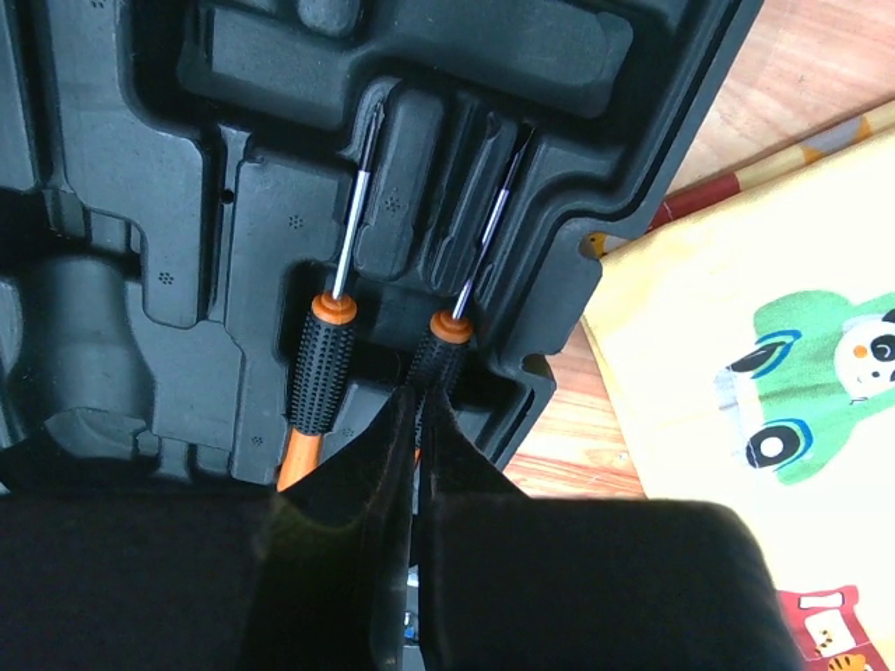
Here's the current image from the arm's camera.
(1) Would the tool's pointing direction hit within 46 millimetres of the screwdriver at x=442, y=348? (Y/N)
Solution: Y
